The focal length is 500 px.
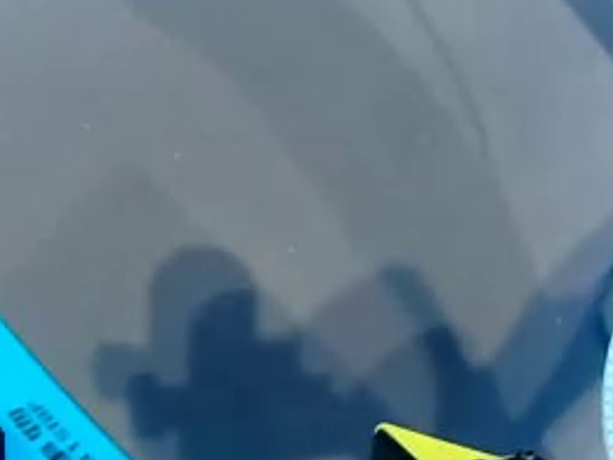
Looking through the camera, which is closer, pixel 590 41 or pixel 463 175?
pixel 463 175

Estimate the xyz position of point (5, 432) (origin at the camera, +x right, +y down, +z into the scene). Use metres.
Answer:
(-0.136, 0.097, 0.188)

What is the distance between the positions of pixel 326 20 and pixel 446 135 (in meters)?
0.13

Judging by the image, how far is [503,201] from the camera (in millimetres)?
364

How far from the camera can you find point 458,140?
0.37 meters

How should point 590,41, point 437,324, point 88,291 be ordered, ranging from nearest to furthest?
point 88,291 → point 437,324 → point 590,41

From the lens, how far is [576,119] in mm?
393

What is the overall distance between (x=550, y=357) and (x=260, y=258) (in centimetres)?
23.9

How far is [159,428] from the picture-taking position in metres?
0.29

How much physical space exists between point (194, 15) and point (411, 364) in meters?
0.30

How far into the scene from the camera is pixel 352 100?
35.8 centimetres

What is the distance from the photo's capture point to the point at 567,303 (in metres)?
0.36

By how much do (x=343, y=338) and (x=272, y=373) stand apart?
52 mm

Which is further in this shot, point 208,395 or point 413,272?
point 413,272

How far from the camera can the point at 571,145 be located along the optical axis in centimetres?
38.7

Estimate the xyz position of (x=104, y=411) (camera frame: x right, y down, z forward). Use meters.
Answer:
(-0.128, 0.120, 0.291)

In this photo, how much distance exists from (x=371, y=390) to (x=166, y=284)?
15.4 centimetres

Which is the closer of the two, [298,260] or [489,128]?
[298,260]

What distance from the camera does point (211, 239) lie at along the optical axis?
32.4 centimetres

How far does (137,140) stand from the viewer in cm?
32.8

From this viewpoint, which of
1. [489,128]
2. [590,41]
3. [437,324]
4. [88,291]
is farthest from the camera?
[590,41]

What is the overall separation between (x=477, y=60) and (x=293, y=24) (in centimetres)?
15.5

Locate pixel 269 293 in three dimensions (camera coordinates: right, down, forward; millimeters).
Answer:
(-23, 41, 323)
